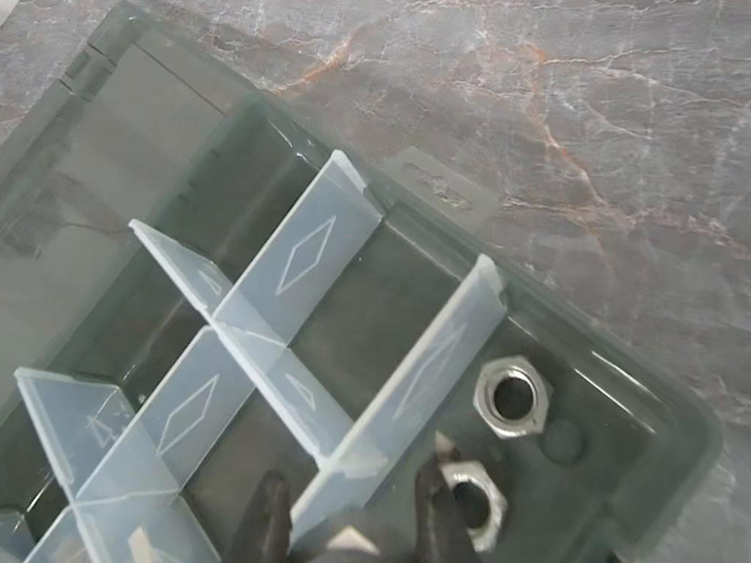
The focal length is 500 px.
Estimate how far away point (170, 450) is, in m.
0.203
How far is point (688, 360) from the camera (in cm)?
17.1
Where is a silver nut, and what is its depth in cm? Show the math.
Location: (511, 370)
Opposite edges: (474, 397), (549, 397)
Size in pixels = 549 - 474 = 75 px
Actual size ≈ 2.5 cm
Distance from the camera = focal length * actual size / size in pixels = 500 * 2.5 / 75 = 16.7 cm
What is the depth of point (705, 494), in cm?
15.7
